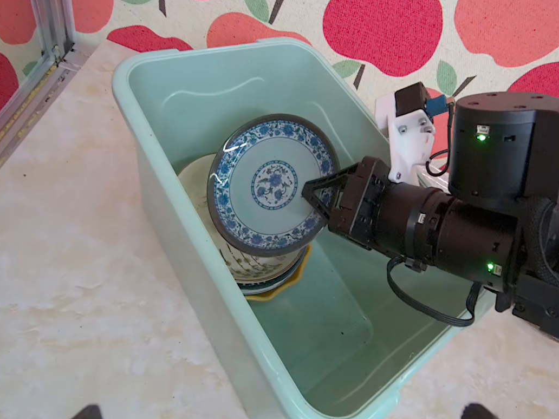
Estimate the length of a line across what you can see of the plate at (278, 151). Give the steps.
True size ≈ 14.8 cm
Edge pixels: (252, 254), (288, 115)
Size in the image = √((288 − 252)² + (254 − 115)²) = 144 px
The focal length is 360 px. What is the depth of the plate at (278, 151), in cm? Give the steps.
Distance from the camera = focal length × true size / size in the image = 360 × 14.8 / 144 = 37.0 cm
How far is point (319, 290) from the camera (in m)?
0.501
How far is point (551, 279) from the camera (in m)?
0.210
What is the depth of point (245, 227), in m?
0.391
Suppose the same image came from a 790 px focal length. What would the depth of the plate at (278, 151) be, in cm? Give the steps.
Distance from the camera = focal length × true size / size in the image = 790 × 14.8 / 144 = 81.2 cm
